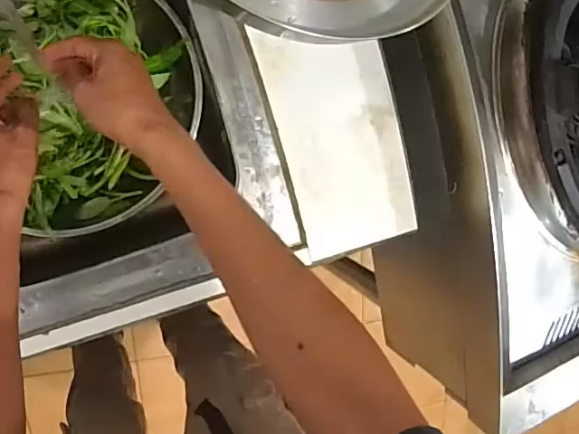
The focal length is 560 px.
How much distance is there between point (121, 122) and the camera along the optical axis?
38.4cm

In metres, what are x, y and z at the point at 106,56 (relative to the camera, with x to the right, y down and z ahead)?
(-0.134, -0.127, 0.400)

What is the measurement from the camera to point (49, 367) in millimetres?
1269

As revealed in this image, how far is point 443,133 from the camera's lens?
62.0cm

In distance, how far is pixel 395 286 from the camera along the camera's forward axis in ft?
2.77

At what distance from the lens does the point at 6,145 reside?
0.40 metres

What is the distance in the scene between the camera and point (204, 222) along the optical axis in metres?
0.38

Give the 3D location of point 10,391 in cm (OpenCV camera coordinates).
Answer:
(-18.3, 11.5, 32.3)

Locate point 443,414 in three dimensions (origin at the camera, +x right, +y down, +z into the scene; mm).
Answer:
(468, 547, 1507)

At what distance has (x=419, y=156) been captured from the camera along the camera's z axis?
2.172 feet

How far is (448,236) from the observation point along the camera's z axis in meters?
0.67

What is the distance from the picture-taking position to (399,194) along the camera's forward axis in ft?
2.06
